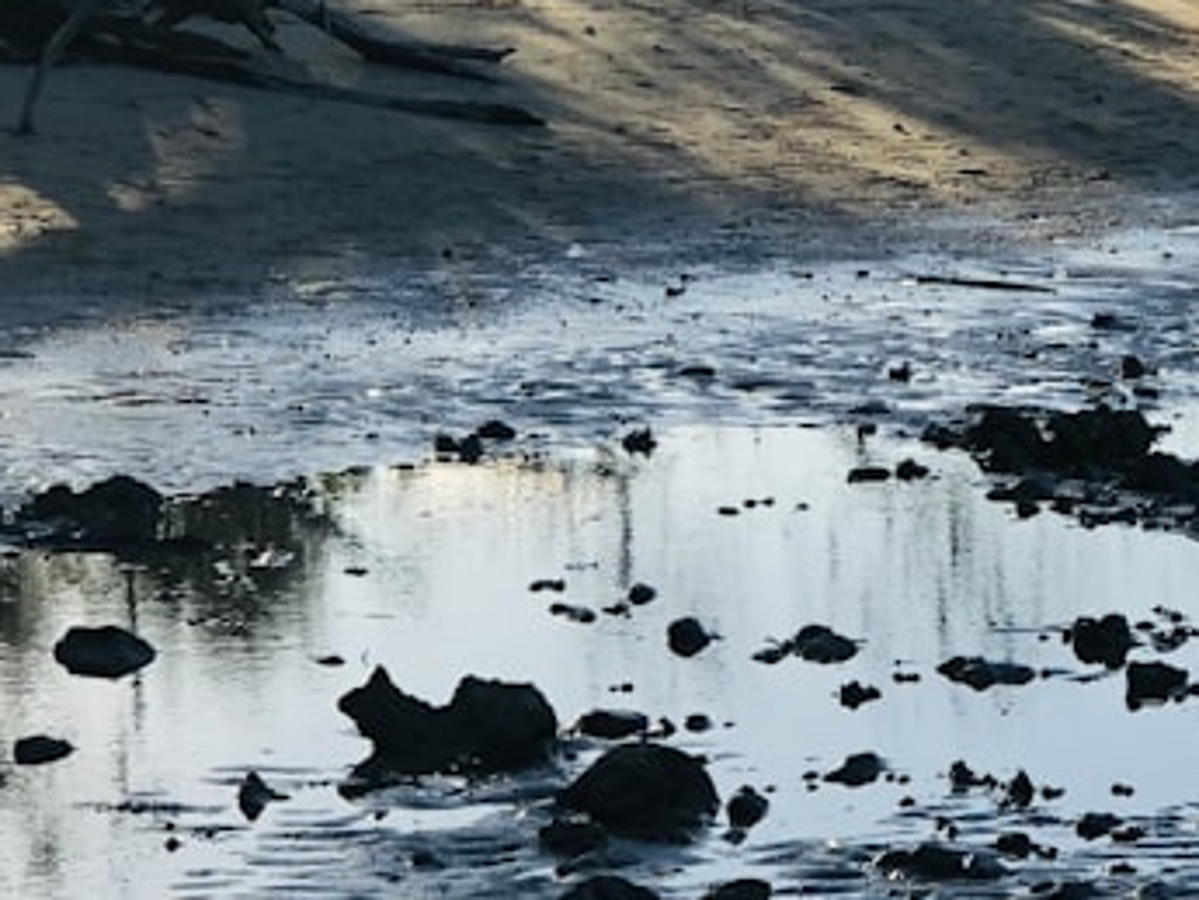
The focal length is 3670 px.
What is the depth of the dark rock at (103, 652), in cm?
742.2
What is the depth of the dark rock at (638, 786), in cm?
634.0
